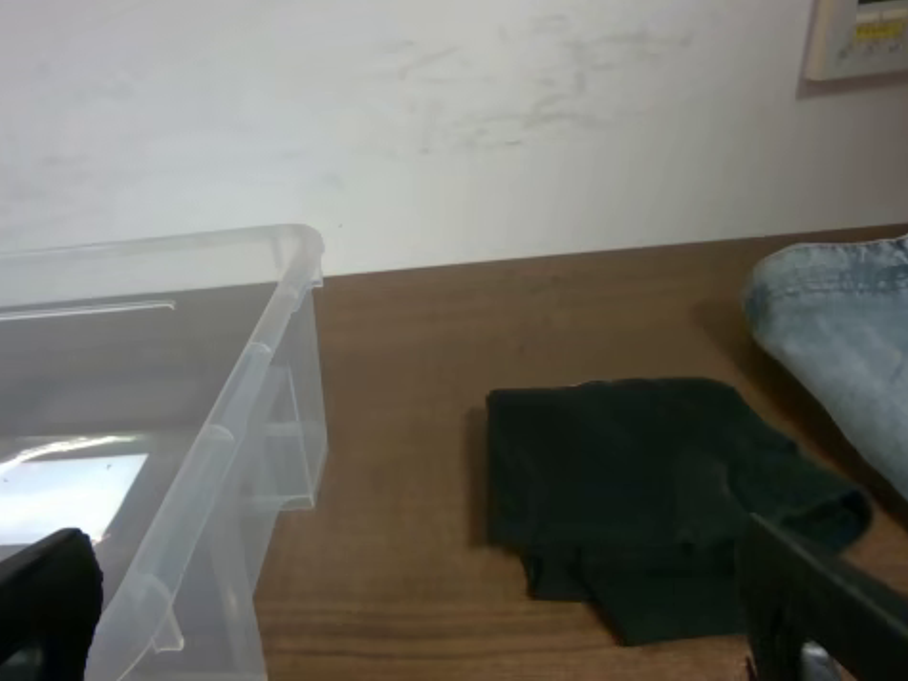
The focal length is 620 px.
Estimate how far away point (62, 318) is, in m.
0.384
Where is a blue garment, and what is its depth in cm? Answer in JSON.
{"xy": [880, 316], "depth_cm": 36.0}
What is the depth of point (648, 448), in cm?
31.0
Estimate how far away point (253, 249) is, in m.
0.355
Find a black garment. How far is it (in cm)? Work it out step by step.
Position in the image: (637, 463)
Opposite edges: (489, 518), (866, 503)
Apparent size = sqrt((866 - 489)^2 + (518 - 503)^2) = 377 px
Physical size ≈ 17.1 cm
Distance = focal length * physical size / apparent size = 620 * 17.1 / 377 = 28.1 cm
